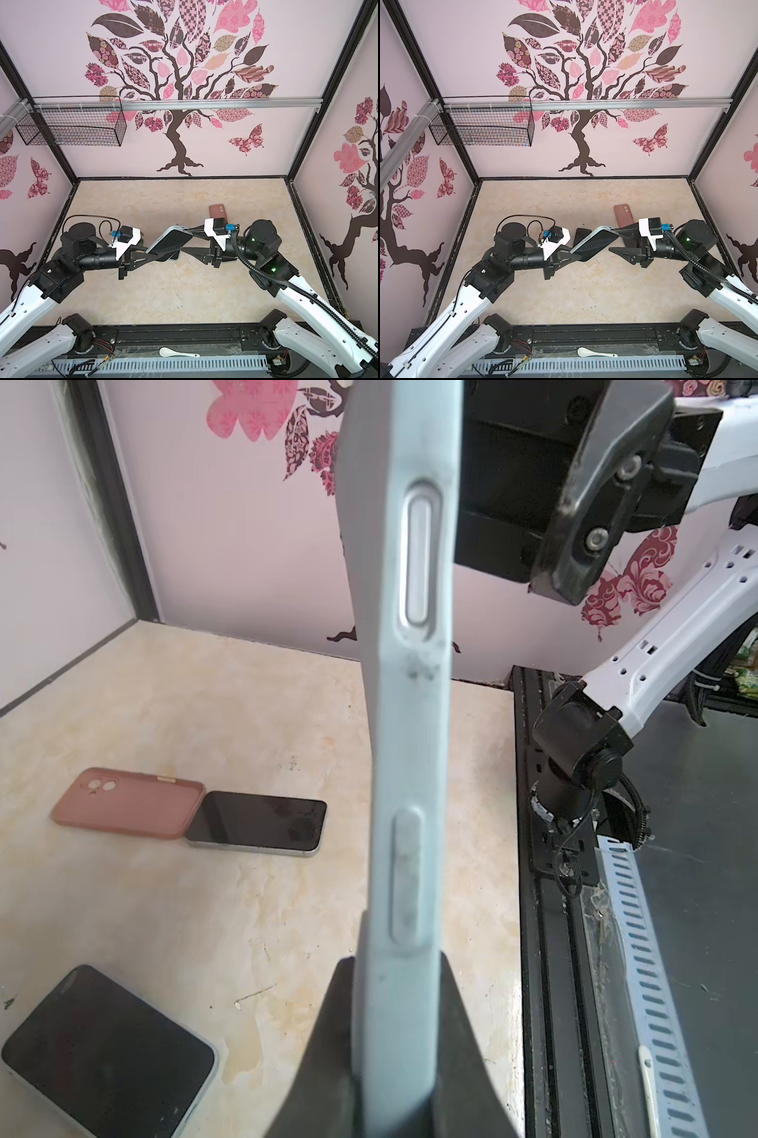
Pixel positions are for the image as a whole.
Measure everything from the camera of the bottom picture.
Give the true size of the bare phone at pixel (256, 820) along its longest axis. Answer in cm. 14.6
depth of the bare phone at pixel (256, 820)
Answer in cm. 47.9
